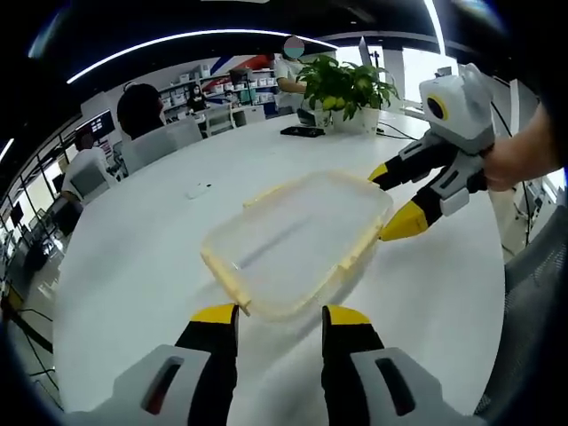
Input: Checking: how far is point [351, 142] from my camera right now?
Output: Looks like 539 mm.
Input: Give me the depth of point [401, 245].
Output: The depth is 205 mm.
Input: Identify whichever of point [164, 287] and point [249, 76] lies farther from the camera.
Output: I think point [249, 76].
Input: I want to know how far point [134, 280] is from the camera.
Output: 204 mm from the camera.
